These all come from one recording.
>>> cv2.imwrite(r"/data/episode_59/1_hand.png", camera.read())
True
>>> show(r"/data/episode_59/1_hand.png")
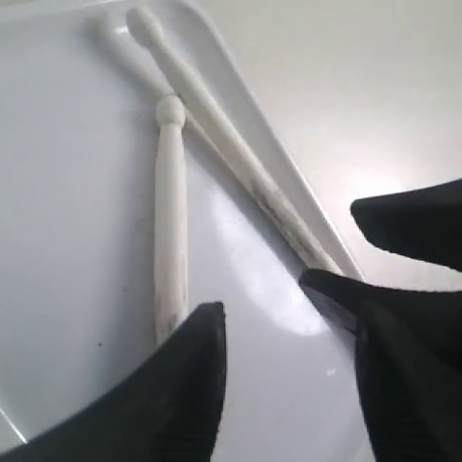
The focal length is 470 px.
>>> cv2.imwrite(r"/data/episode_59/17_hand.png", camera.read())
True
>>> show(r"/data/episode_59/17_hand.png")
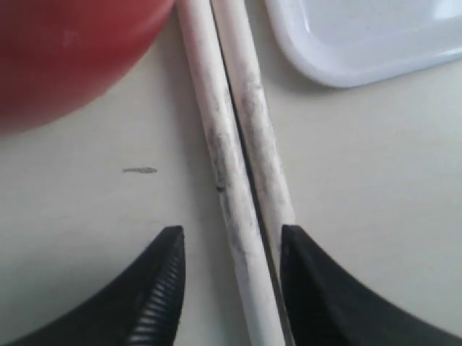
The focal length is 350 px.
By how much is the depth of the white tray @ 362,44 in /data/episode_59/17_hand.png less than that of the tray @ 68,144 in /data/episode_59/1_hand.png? 36 millimeters
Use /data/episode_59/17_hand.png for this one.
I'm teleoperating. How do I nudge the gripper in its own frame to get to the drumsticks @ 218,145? 6 millimeters to the left / 25 millimeters up / 39 millimeters forward
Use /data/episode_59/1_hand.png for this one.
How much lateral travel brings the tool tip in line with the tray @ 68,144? 92 millimeters to the left
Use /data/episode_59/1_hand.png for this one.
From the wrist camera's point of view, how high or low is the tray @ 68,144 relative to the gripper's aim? 27 millimeters up
